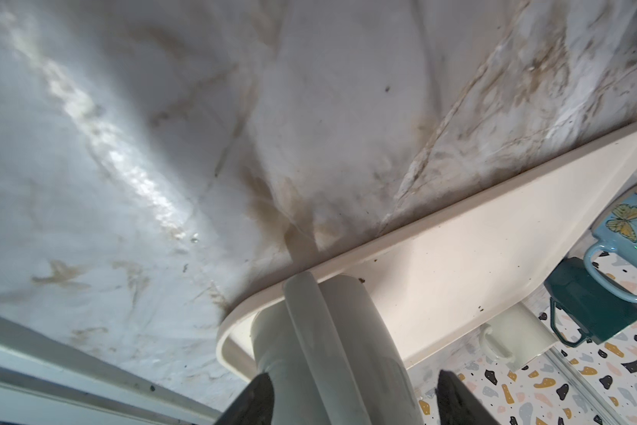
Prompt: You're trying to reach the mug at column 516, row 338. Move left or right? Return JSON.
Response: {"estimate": "right"}

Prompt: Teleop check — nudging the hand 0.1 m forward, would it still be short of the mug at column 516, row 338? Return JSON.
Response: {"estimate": true}

